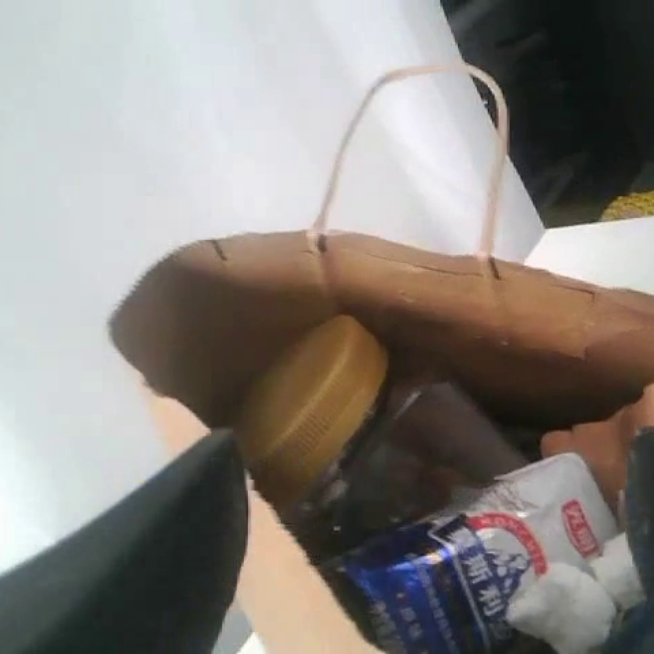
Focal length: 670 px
the brown paper bag at 555,350 depth from viewpoint = 26.6 centimetres
hand lateral shift for the brown paper bag at 555,350 = right 4.8 centimetres
